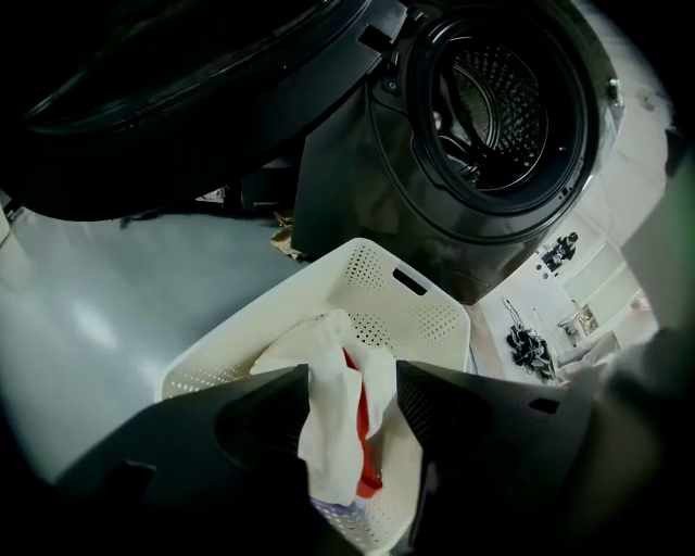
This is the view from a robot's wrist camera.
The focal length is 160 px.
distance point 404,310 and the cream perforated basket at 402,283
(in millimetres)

55 mm

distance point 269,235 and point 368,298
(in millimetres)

349 mm

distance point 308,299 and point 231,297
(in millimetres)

189 mm

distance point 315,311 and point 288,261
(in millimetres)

183 mm

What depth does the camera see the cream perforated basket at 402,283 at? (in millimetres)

301 mm

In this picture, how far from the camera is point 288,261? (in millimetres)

419 mm

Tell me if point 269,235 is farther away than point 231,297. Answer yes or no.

yes

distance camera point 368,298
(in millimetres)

341 mm

